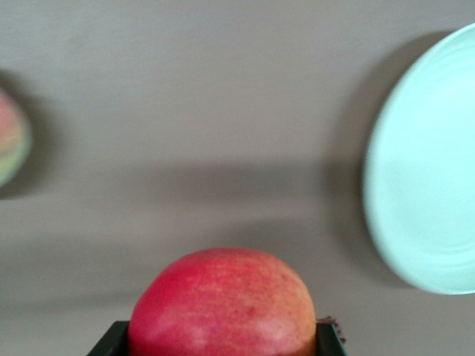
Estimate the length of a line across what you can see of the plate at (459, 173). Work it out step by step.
Actual size: about 21.8 cm
Edge pixels: (457, 30), (457, 293)
Size in pixels = 293 - 30 = 263 px
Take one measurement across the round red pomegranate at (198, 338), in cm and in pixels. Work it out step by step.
Actual size: about 7.0 cm
Edge pixels: (128, 338), (314, 338)
Size in pixels = 314 - 128 = 186 px
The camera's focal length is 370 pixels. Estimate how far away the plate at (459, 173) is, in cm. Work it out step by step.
Depth = focal length * actual size / size in pixels = 370 * 21.8 / 263 = 30.7 cm
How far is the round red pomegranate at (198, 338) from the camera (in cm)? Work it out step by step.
Depth = focal length * actual size / size in pixels = 370 * 7.0 / 186 = 13.9 cm
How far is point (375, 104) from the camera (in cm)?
28.9
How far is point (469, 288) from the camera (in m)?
0.330
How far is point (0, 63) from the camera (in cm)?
22.4
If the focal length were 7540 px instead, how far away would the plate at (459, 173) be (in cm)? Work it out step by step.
Depth = focal length * actual size / size in pixels = 7540 * 21.8 / 263 = 625.0 cm
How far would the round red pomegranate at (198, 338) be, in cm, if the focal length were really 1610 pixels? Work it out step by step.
Depth = focal length * actual size / size in pixels = 1610 * 7.0 / 186 = 60.6 cm
